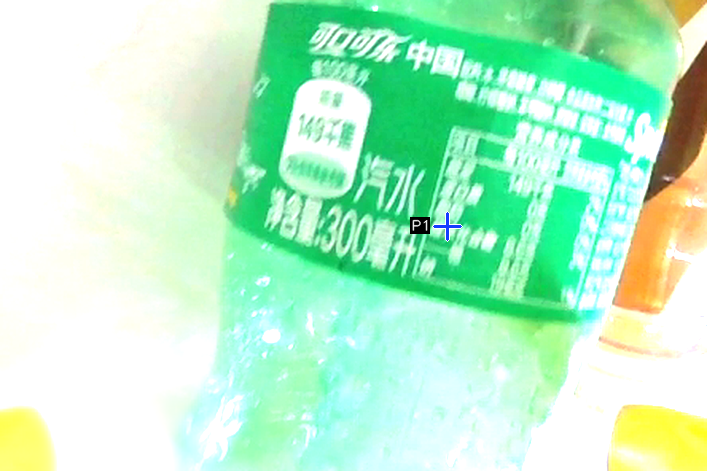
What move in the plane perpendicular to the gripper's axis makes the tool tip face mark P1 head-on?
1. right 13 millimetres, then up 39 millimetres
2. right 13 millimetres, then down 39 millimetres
1
